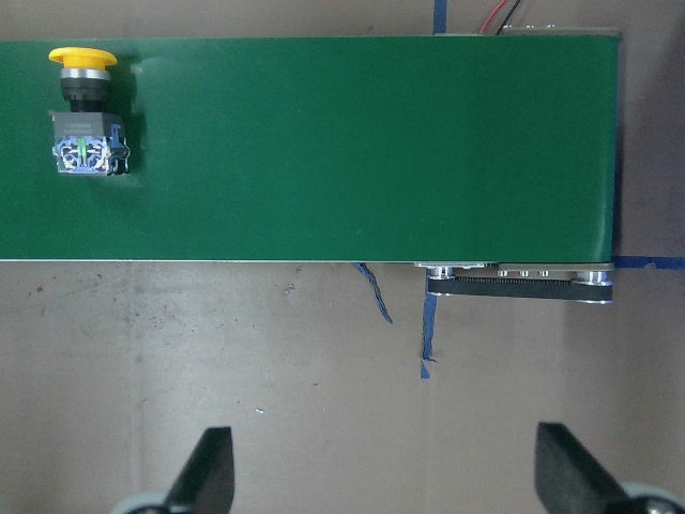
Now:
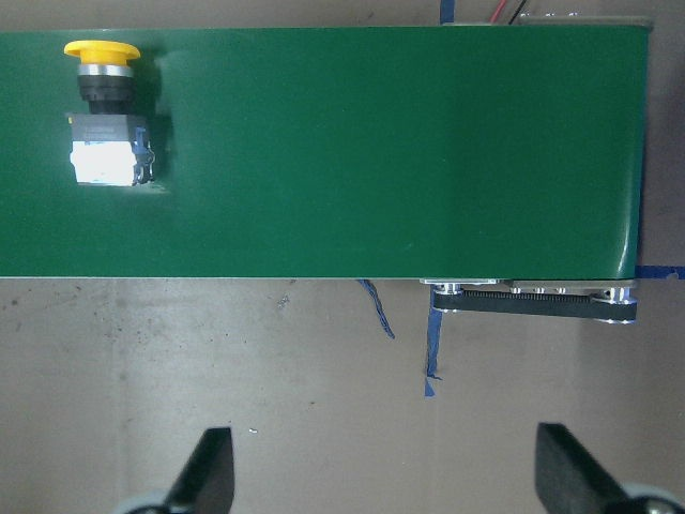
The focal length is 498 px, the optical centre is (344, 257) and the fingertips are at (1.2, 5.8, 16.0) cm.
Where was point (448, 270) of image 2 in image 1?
[440, 253]
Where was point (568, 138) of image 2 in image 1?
[549, 138]
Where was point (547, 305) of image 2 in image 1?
[533, 289]
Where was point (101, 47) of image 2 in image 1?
[81, 53]
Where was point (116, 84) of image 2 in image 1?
[93, 85]
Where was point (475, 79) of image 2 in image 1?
[465, 83]
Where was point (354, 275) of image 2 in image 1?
[351, 258]
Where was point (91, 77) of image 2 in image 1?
[72, 80]
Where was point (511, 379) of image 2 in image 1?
[501, 362]
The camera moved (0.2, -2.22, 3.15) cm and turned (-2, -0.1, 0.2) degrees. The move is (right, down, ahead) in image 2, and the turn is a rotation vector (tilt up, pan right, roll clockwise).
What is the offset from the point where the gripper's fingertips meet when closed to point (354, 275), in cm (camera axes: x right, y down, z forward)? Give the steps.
Match in image 1: (351, 258)
Lens distortion: small
Without the rotation = (351, 258) rotated by (2, 0.1, -0.2) degrees = (352, 241)
Disparity in y = 241 − 275 = -34 px
Pixels from centre = 241 − 257 = -16 px
Depth = (focal length × move down − pixels from centre × move ahead) / disparity = (498 × (-2.22) − (-16) × 3.15) / (-34) = (-1105.56 − (-50.4)) / (-34) = -1055.16 / (-34) = 31.0 cm
Right of the camera = (x − centre x) × depth / focal length = (354 − 344) × 31.0 / 498 = 0.6 cm
Down from the camera = (y − centre y) × depth / focal length = (275 − 257) × 31.0 / 498 = 1.1 cm
From the fingertips = (right, down, depth) − fingertips = (0.6, 1.1, 31.0) − (1.2, 5.8, 16.0) = (-0.6, -4.7, 15.0) cm
Between the fingers? no
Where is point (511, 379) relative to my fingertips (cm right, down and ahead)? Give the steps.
Match in image 1: (501, 362)
Lens distortion: small
Without the rotation = (501, 362) rotated by (2, 0.1, -0.2) degrees = (501, 343)
Disparity in y = 343 − 379 = -36 px
Pixels from centre = 343 − 257 = 86 px
Depth = (focal length × move down − pixels from centre × move ahead) / disparity = (498 × (-2.22) − 86 × 3.15) / (-36) = (-1105.56 − 270.9) / (-36) = -1376.46 / (-36) = 38.2 cm
Right of the camera = (x − centre x) × depth / focal length = (511 − 344) × 38.2 / 498 = 12.8 cm
Down from the camera = (y − centre y) × depth / focal length = (379 − 257) × 38.2 / 498 = 9.4 cm
From the fingertips = (right, down, depth) − fingertips = (12.8, 9.4, 38.2) − (1.2, 5.8, 16.0) = (11.6, 3.6, 22.2) cm
Between the fingers? no
